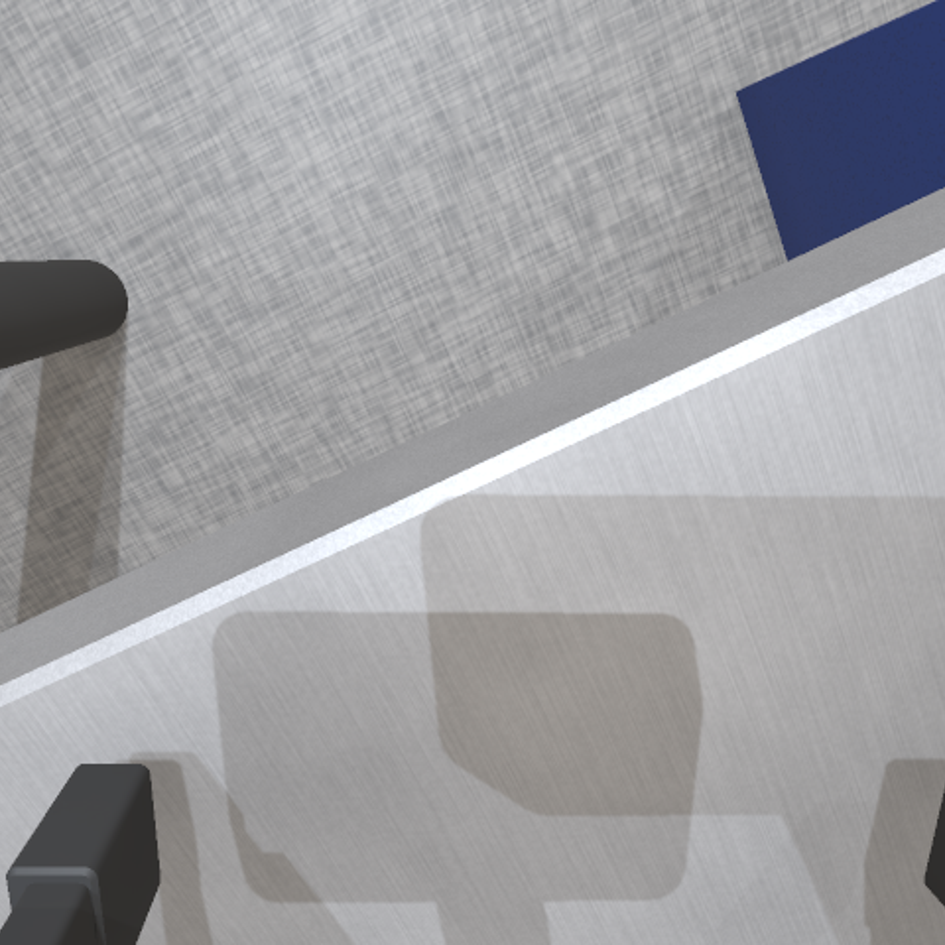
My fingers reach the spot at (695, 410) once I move 1.7 cm to the right, 5.0 cm up and 0.9 cm forward.
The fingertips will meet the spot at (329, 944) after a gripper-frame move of 2.8 cm to the left, 3.0 cm down and 1.0 cm forward.
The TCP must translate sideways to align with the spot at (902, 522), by 4.4 cm to the right.
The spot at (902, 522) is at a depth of 9.0 cm.
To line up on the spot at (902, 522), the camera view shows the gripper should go up.
